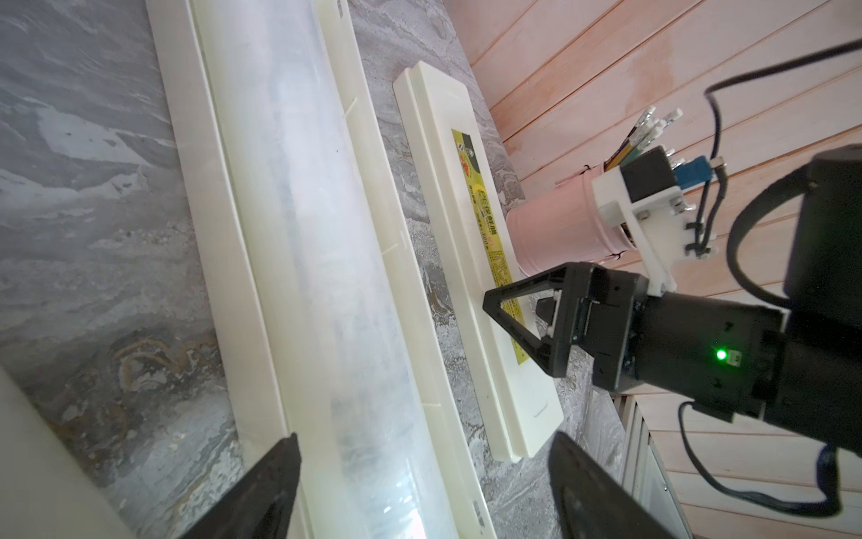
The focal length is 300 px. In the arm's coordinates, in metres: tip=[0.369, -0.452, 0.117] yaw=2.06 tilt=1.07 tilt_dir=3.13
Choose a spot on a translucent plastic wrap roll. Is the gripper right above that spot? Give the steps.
Translucent plastic wrap roll: pixel (372, 483)
Spot straight below the gripper: (373, 441)
Offset right in the image ≈ 0.002 m
Offset up in the image ≈ -0.013 m
Image right, in the arm's axes = (cos(yaw), sin(yaw)) = (cos(2.06), sin(2.06)) = (-0.470, 0.883)
Image up, in the arm's axes = (-sin(yaw), cos(yaw)) = (-0.883, -0.470)
Move = offset right × image right + offset up × image up = 0.002 × (-0.470, 0.883) + (-0.013) × (-0.883, -0.470) = (0.011, 0.008) m
Target = tip + move = (0.369, -0.452) + (0.011, 0.008) = (0.380, -0.444) m
Distance to move = √(0.011² + 0.008²) = 0.014 m
Lined up (within 0.02 m)? 0.014 < 0.02, so yes
